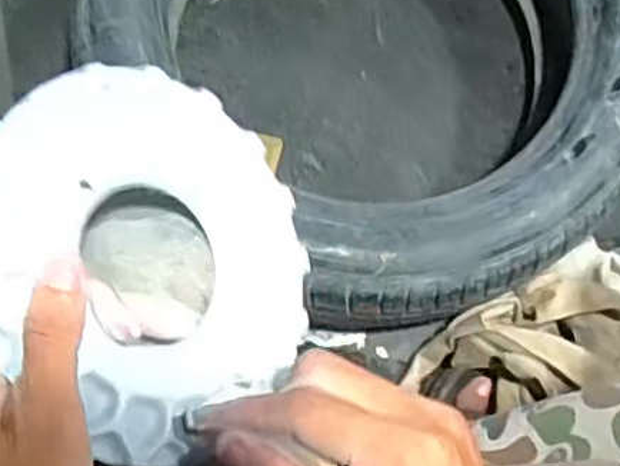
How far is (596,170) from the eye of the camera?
2.240ft

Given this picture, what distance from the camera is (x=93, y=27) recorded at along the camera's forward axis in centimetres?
68.1

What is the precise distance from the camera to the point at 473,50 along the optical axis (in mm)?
893

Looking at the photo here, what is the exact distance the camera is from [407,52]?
0.888m

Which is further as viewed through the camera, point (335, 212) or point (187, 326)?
point (335, 212)

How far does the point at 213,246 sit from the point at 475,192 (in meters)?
0.361

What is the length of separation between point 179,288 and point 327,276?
294 mm

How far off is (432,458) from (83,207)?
16.7 cm

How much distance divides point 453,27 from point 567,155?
26.6 centimetres

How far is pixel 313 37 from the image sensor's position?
0.880 meters

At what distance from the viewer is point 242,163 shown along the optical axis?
0.389 m

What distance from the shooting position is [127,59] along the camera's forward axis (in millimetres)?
684

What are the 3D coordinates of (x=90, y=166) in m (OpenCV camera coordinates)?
(-0.091, -0.028, 0.334)

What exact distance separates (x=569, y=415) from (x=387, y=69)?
51.9 cm

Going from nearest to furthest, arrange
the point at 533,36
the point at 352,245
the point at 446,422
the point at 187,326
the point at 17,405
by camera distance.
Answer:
1. the point at 17,405
2. the point at 446,422
3. the point at 187,326
4. the point at 352,245
5. the point at 533,36

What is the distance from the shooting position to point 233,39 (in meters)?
0.878

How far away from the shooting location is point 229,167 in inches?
15.10

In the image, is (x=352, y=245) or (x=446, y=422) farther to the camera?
(x=352, y=245)

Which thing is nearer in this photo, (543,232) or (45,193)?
(45,193)

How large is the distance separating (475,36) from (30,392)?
72.5 centimetres

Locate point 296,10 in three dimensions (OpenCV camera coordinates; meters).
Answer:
(-0.017, -0.233, 0.887)

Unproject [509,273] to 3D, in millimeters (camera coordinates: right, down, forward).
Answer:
(157, 34, 678)

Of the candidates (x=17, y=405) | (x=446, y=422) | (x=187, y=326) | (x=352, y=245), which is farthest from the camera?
(x=352, y=245)
